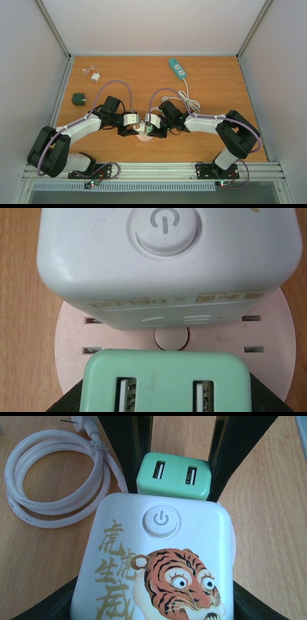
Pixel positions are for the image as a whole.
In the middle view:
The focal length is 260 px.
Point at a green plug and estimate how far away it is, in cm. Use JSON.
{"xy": [164, 397], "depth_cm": 5.9}
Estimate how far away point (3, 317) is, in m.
0.152
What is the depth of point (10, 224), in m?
0.173
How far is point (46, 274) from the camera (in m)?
0.053
